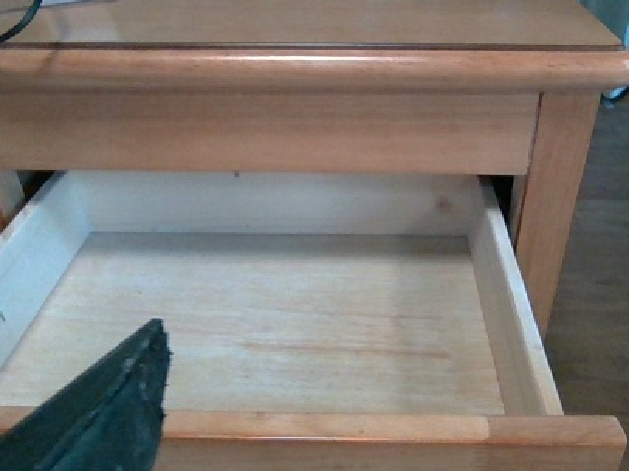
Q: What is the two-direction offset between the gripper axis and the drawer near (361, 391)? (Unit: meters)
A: 0.004 m to the left and 0.240 m down.
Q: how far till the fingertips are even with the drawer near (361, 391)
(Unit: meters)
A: Roughly 0.207 m.
